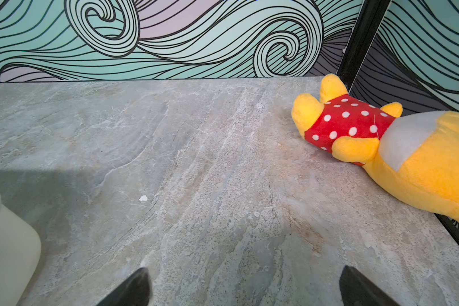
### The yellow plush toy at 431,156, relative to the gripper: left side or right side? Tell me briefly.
Should be right.

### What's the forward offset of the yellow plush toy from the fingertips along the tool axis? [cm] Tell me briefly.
Something like 9.2cm.

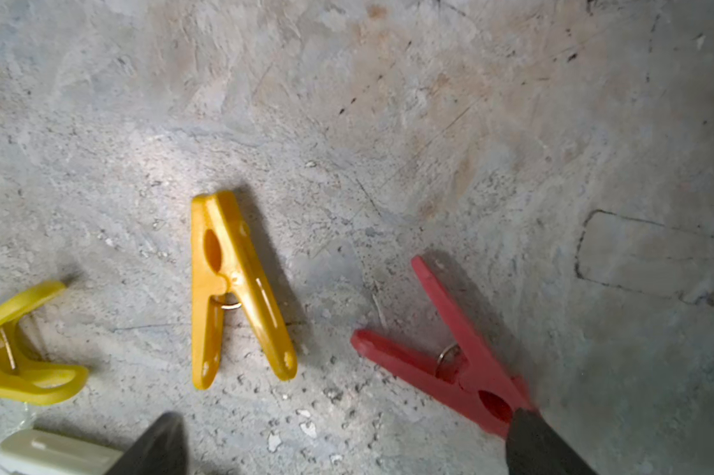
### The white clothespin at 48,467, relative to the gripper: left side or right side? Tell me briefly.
Should be left.

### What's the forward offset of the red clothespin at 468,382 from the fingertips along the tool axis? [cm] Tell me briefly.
Something like 2.3cm.

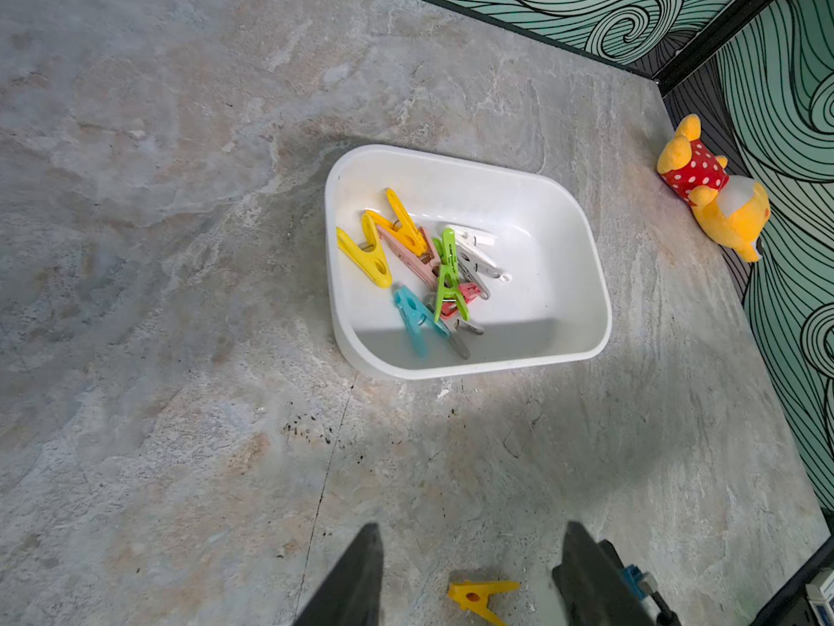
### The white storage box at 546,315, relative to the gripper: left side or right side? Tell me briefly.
Should be right.

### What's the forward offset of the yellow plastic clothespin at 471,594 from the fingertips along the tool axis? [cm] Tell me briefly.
Something like 11.1cm.

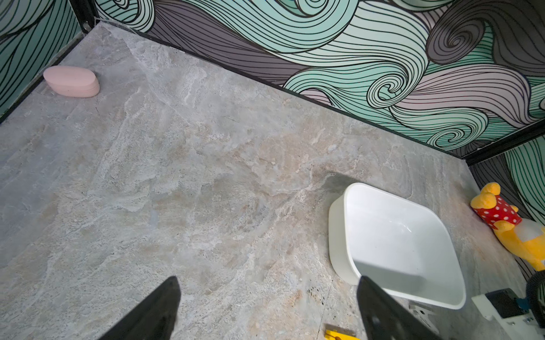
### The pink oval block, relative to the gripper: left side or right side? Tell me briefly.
Should be left.

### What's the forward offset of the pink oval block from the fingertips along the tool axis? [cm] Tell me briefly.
Something like 25.8cm.

